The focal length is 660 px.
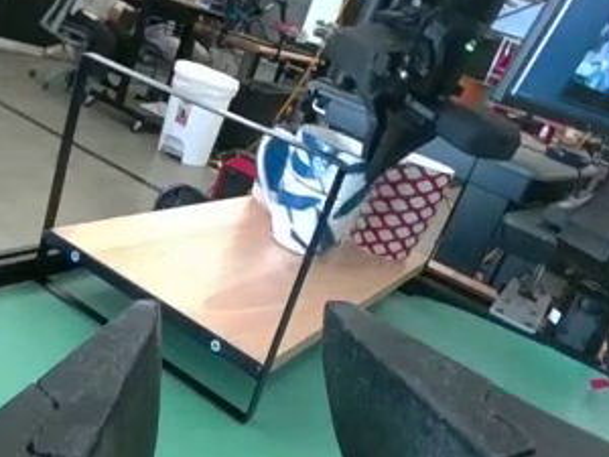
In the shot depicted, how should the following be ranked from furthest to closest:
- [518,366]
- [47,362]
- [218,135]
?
[218,135] → [518,366] → [47,362]

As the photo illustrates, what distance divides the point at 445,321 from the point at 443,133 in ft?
0.84

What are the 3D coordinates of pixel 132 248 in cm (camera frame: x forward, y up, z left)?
(47.9, -1.5, 12.9)

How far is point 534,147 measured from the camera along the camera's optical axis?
1238 mm

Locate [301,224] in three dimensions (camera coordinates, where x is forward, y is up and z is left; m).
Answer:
(0.614, 0.004, 0.006)

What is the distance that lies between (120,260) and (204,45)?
388.6 centimetres

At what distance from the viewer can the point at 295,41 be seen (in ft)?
13.69

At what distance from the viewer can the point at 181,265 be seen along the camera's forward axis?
0.49 metres

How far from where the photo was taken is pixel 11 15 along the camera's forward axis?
12.663 ft

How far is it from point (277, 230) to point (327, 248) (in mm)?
53

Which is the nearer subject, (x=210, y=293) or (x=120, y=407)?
(x=120, y=407)

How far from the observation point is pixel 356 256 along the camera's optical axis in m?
0.67

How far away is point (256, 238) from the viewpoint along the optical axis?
59.6 cm

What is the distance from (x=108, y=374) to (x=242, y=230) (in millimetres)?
527

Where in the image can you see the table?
[57,360]

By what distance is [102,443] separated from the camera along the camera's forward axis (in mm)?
63

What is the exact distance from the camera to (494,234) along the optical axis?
3.676 feet
